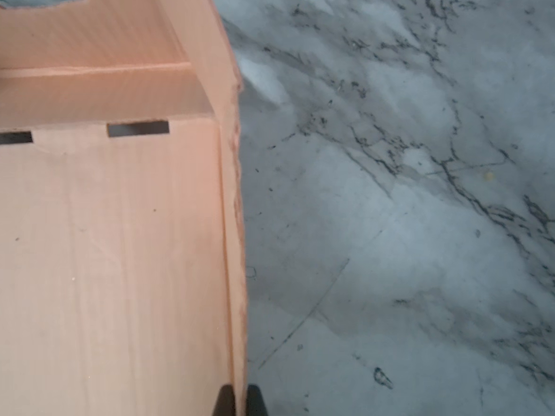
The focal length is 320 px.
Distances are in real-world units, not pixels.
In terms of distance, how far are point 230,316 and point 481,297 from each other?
0.338ft

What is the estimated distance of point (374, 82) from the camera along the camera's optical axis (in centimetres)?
14.9

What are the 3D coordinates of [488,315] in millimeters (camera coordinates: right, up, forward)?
(83, -41, 136)

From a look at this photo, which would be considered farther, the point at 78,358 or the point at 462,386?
the point at 462,386

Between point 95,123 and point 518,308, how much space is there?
172 millimetres

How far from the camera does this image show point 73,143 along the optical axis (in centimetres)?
9.9

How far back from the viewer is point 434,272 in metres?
0.137

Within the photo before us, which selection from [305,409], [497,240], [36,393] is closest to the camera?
[36,393]

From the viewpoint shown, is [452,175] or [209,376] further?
[452,175]

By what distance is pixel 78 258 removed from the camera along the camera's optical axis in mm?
98

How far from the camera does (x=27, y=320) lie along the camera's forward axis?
0.095m

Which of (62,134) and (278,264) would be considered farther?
(278,264)

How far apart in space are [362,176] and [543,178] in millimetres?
77

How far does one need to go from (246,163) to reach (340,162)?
4.0cm

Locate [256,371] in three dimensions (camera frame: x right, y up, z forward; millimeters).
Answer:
(-9, -60, 121)

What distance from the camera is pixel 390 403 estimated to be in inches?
4.93

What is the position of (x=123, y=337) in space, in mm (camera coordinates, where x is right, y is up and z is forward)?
(-51, -40, 98)

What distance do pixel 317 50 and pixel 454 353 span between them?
0.131 meters

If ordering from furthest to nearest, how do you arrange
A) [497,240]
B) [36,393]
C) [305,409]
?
[497,240] > [305,409] > [36,393]

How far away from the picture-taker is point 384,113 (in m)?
0.147

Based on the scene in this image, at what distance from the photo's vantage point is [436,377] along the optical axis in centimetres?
12.9

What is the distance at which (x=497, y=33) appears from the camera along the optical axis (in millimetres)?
160

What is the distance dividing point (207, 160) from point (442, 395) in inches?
4.82
